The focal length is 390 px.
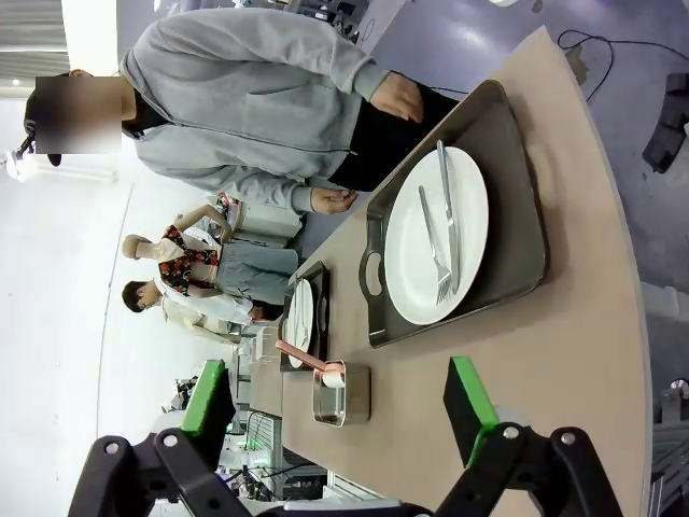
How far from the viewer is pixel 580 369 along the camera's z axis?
12.38 inches

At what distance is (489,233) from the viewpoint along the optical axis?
1.544ft

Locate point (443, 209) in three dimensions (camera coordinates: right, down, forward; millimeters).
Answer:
(146, -85, 567)

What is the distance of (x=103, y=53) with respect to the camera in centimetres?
319.9

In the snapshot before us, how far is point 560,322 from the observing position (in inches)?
13.73

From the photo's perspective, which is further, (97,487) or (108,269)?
(108,269)

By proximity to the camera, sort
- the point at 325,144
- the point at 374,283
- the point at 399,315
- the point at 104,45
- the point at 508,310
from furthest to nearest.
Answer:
the point at 104,45 → the point at 325,144 → the point at 374,283 → the point at 399,315 → the point at 508,310

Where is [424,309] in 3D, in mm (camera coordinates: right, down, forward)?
(115, 63, 558)

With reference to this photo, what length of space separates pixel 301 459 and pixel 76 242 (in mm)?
4125

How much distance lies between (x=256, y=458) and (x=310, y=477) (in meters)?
0.339

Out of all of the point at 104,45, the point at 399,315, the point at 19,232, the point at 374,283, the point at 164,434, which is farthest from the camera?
the point at 19,232

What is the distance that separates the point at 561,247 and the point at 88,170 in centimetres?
604.3

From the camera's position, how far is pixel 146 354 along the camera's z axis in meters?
4.141

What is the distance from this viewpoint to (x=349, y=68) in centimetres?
66.8

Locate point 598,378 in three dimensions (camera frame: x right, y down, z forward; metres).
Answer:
(0.230, 0.102, 0.294)

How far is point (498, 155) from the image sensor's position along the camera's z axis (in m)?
0.468

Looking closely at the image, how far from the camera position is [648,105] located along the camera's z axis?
0.940 metres

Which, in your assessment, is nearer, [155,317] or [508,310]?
[508,310]

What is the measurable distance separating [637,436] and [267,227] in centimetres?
538.0

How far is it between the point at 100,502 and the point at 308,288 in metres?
1.028

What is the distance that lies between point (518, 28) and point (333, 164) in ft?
4.565

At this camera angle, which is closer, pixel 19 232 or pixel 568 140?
pixel 568 140

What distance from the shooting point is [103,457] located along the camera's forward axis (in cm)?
7.7
